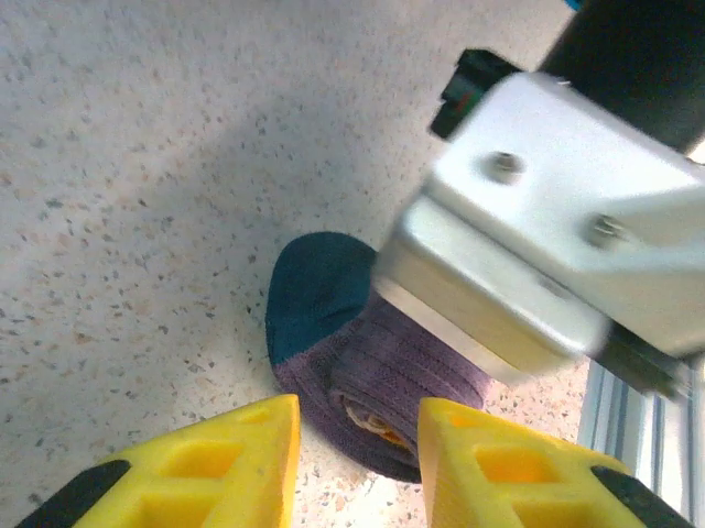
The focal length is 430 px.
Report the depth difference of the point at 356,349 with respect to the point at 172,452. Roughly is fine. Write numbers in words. Eight centimetres
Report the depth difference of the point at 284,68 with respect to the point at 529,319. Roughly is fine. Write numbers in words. Seventeen centimetres
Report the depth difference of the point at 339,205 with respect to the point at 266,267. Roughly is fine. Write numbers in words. Three centimetres
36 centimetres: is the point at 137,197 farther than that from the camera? No
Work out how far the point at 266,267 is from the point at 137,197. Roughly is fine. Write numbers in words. Six centimetres
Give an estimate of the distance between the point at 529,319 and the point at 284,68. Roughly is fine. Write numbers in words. Twenty-two centimetres
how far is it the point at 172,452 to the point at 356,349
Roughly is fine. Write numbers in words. Nine centimetres
